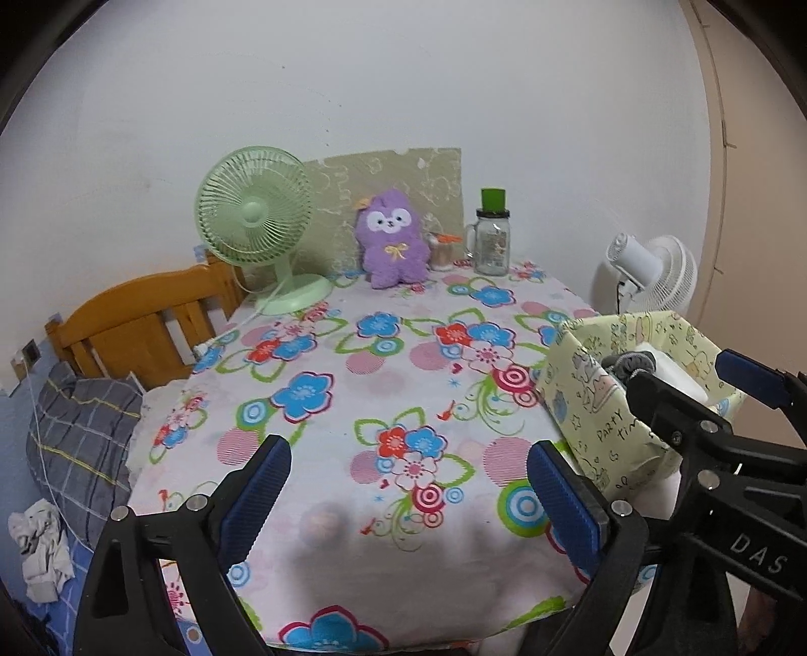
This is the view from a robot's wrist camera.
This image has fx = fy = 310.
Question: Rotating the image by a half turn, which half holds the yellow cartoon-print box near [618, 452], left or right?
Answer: left

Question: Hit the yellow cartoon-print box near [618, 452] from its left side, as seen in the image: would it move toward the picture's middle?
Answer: no

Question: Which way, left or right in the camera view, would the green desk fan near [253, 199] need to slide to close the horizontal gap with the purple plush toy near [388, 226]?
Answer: right

